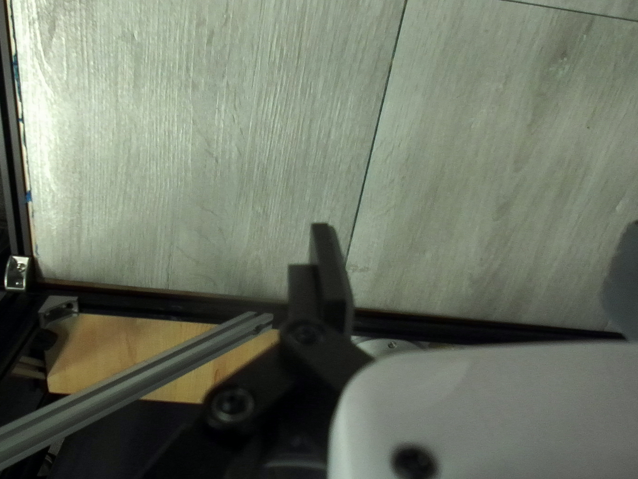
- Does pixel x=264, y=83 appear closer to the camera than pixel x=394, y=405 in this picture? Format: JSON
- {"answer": false}
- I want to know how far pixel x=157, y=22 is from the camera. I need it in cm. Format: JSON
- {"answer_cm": 36.8}
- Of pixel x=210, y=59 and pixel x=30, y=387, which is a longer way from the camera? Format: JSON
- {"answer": "pixel x=30, y=387"}
